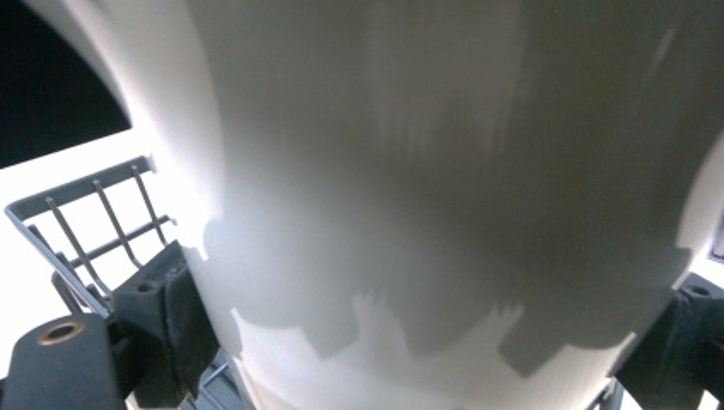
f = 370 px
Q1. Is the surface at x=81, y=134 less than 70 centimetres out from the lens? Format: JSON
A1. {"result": true}

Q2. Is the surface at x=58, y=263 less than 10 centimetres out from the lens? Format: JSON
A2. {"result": false}

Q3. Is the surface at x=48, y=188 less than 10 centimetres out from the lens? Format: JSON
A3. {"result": false}

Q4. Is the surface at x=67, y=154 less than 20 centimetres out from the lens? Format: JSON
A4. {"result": false}

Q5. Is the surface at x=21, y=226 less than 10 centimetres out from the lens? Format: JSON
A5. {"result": false}

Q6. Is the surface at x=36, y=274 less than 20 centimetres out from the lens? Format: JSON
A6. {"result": false}

